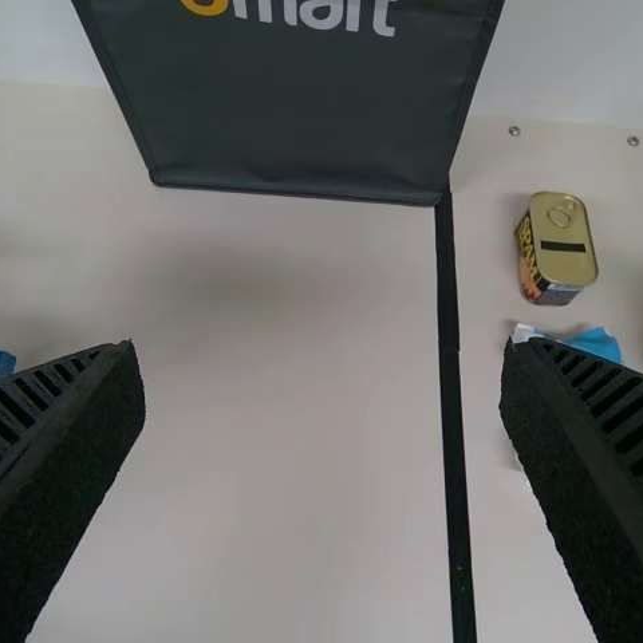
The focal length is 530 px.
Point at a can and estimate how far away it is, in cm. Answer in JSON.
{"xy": [553, 233], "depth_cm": 48.2}
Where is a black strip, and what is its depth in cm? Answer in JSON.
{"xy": [446, 275], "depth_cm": 50.6}
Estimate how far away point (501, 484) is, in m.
0.427
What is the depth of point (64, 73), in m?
0.562
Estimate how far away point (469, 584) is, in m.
0.394
